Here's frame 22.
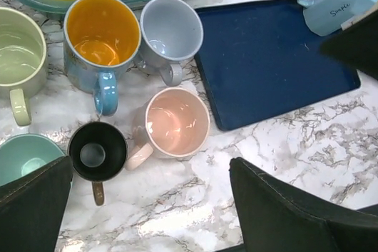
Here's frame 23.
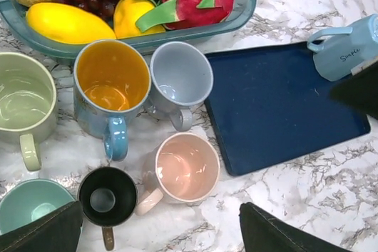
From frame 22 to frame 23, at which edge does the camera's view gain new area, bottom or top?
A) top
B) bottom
A
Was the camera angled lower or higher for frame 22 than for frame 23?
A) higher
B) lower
B
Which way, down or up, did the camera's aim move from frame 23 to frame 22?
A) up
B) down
B
